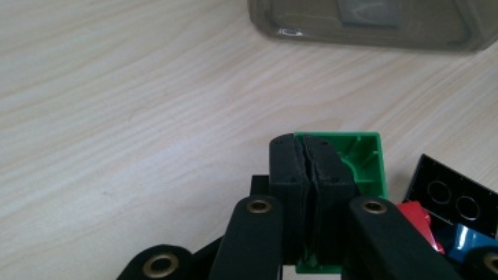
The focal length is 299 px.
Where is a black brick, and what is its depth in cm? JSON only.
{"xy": [455, 195], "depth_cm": 16.1}
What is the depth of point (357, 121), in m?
0.201
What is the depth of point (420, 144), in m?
0.197
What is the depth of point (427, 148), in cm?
19.6
